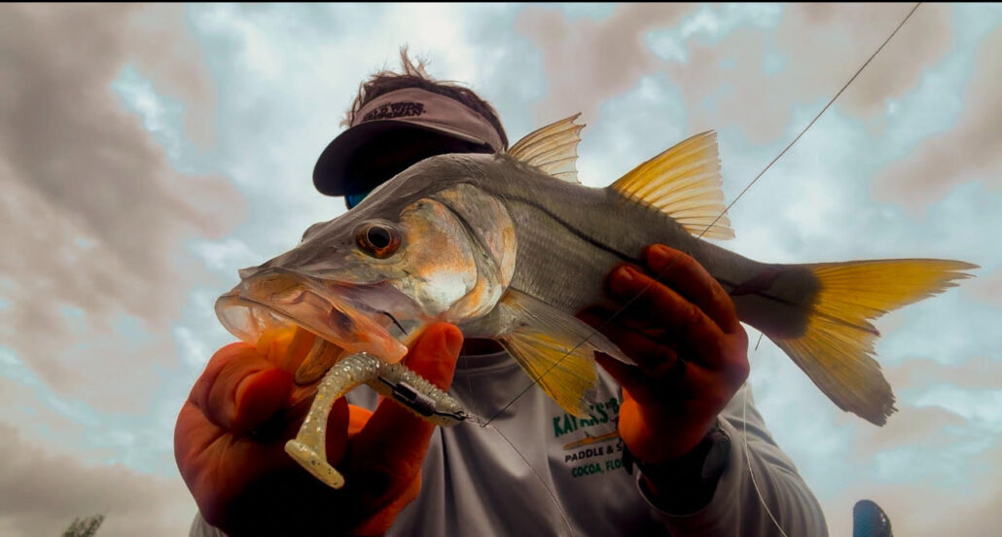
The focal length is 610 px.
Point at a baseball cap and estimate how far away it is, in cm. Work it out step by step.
Pixel: (400, 139)
Edge pixels: (313, 167), (478, 113)
Span in the image = √((478 − 313)² + (167 − 113)²) = 174 px
True span ≈ 19.0 cm
Distance = focal length × true span ÷ span in the image = 610 × 19.0 ÷ 174 = 66.6 cm
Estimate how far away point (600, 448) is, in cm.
54.0
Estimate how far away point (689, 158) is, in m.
0.372
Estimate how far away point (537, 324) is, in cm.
29.6
